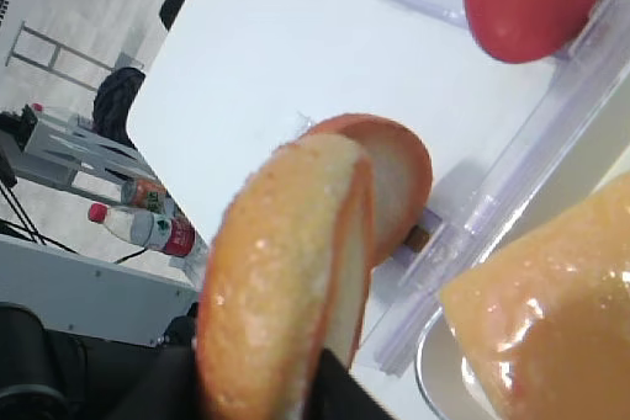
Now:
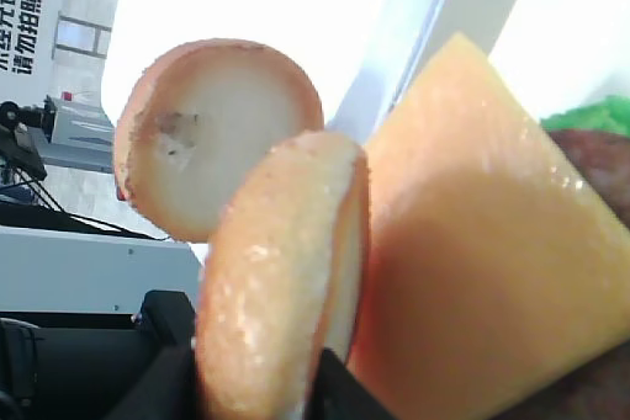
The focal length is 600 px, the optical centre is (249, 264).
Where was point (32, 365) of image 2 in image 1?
[83, 372]
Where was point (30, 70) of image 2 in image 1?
out of view
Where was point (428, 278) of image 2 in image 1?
[601, 344]
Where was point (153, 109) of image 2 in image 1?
hidden
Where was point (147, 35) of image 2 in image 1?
[202, 79]
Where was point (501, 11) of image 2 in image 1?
[617, 144]
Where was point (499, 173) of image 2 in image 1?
out of view
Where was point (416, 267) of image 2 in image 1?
[588, 334]
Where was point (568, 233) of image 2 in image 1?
out of view
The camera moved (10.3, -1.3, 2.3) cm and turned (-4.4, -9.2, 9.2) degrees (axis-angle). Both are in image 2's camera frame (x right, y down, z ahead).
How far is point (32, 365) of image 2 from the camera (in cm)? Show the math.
Match in image 1: (83, 372)
Lens distortion: small
With the camera's turn undone = (83, 372) rotated by (4.4, 9.2, -9.2) degrees = (199, 339)
Parallax in x = 199 - 32 = 167 px
Pixels from centre = 199 - 249 = -50 px
Depth = (focal length * move right - pixels from centre * move ahead) / parallax = (600 * 10.3 - (-50) * 2.3) / 167 = (6180 - (-115)) / 167 = 6295 / 167 = 37.7 cm
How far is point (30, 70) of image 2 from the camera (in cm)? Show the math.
Match in image 1: out of view, so can't triangulate
Depth: about 258.6 cm
